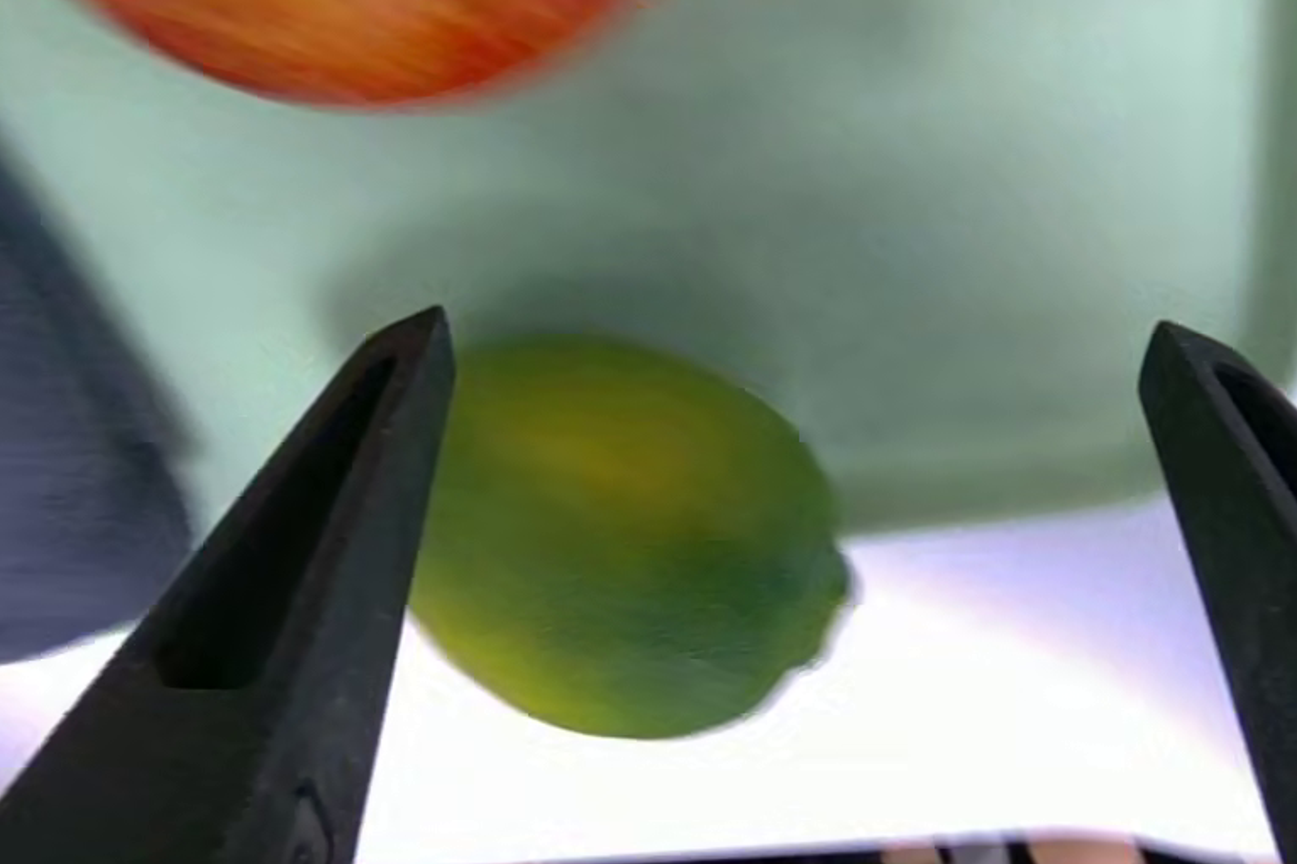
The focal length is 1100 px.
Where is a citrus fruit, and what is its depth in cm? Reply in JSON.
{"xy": [625, 527], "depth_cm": 16.0}
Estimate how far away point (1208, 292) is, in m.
0.188
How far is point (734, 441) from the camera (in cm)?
16.8
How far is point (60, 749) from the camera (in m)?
0.067
